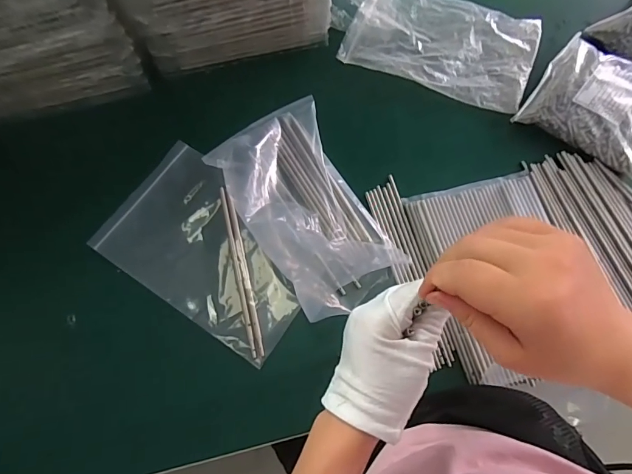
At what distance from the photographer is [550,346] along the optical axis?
0.196m

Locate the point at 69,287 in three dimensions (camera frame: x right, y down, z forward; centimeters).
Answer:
(-67.9, 13.9, 110.7)

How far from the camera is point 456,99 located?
0.607 metres

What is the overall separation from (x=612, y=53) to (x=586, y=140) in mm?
170

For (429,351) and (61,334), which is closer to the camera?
(429,351)

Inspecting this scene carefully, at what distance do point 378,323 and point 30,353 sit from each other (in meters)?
1.107

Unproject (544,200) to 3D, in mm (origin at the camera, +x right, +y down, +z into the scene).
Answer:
(316, -50, 545)

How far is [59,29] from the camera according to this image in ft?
1.634

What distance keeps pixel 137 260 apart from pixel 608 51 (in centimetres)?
76.4

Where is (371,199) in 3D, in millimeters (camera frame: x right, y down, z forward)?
(79, -54, 562)

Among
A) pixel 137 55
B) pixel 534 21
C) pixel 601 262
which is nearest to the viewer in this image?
pixel 601 262

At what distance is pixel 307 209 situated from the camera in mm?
556

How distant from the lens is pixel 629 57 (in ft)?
1.933

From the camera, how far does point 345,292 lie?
52.0cm

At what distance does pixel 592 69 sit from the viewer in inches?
22.45

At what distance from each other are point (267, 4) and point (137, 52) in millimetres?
196

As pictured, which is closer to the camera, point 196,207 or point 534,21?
point 196,207

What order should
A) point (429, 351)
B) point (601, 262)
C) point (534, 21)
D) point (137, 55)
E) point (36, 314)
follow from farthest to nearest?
point (36, 314) > point (534, 21) > point (137, 55) > point (601, 262) > point (429, 351)

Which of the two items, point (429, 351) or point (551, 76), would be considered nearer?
point (429, 351)

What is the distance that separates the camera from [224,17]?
1.809 feet

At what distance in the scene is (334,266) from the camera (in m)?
0.530

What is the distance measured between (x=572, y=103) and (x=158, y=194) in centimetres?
59.9

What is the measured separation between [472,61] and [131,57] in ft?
1.682
